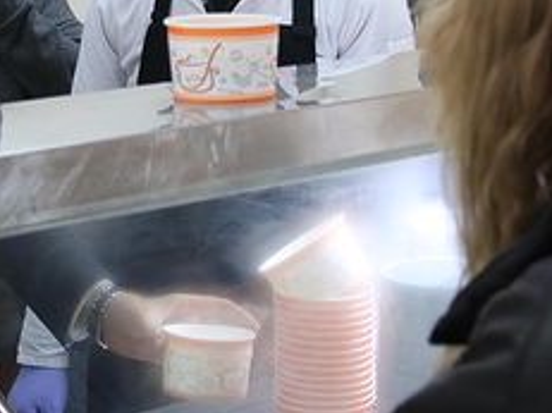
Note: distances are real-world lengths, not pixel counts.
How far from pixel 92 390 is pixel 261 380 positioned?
227 millimetres

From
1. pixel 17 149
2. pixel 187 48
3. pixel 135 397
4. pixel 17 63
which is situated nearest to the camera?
pixel 17 149

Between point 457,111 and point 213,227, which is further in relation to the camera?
point 213,227

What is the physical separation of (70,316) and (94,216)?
1.39 ft

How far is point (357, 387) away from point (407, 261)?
0.54 feet

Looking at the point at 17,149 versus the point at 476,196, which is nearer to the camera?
the point at 476,196

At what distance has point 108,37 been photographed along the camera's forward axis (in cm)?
313

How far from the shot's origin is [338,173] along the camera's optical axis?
1881 mm

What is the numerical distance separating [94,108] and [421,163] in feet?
1.38

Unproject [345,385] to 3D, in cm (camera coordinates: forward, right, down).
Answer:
(206, 8, 21)

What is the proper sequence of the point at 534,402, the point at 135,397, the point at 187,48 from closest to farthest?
the point at 534,402, the point at 187,48, the point at 135,397

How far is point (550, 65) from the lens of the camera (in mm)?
1150

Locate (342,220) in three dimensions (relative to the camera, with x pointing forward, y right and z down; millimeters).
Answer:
(2034, 79, 17)

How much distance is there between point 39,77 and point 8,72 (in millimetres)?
64

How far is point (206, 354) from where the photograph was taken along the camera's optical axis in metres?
2.12

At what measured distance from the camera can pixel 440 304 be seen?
6.78 ft

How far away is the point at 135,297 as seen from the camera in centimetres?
204

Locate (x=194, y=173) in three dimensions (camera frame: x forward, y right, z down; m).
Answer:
(1.65, -0.08, -0.03)

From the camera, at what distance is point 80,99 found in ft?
6.22

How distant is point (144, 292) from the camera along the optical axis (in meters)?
2.04

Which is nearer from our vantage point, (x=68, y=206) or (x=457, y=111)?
(x=457, y=111)

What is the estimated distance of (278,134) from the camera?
5.73ft

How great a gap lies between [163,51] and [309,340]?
3.65ft
